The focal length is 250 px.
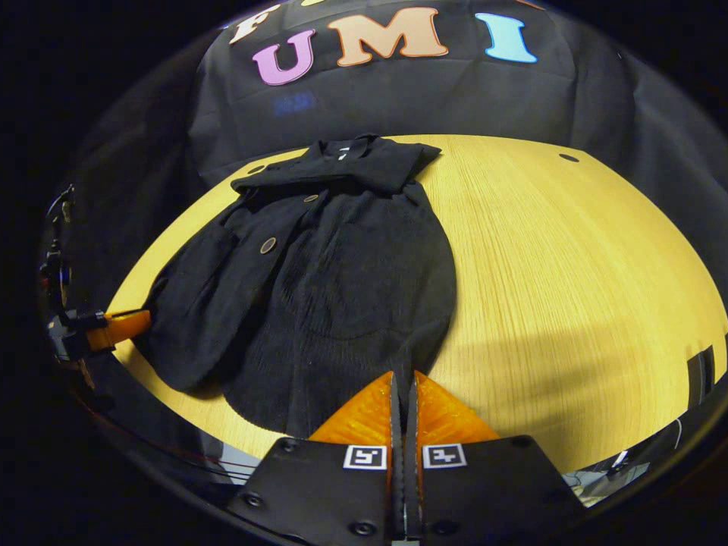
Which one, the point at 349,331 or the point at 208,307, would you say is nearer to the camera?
the point at 349,331

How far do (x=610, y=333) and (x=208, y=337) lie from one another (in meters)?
0.320

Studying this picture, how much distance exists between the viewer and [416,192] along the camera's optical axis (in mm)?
286

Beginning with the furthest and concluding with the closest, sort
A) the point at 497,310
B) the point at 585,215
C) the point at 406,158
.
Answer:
the point at 406,158, the point at 585,215, the point at 497,310

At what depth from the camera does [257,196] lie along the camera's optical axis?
0.328 m

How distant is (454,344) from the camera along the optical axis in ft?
0.479

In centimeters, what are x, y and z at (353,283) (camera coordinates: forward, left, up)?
(19.4, 0.8, -0.9)

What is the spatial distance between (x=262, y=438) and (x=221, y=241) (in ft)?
0.746

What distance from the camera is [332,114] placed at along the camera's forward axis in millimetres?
734

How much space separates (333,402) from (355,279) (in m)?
0.106

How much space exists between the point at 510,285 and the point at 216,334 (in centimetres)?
23.7

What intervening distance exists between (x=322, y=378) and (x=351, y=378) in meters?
0.018

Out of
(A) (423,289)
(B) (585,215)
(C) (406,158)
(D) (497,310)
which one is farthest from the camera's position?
(C) (406,158)

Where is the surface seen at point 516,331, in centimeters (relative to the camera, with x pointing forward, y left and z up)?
(14.1, -10.1, -4.2)

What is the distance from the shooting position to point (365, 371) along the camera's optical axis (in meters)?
0.143

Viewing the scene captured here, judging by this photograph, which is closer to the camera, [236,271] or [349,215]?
[236,271]

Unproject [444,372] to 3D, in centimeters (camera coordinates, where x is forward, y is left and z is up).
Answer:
(13.4, -4.8, -6.8)

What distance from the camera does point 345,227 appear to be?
0.245 meters

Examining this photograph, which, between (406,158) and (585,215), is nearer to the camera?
(585,215)

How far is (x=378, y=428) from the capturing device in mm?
84

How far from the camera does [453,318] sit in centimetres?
16.0

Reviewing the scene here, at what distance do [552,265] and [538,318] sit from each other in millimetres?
69

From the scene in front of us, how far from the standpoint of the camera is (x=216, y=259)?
0.232 metres
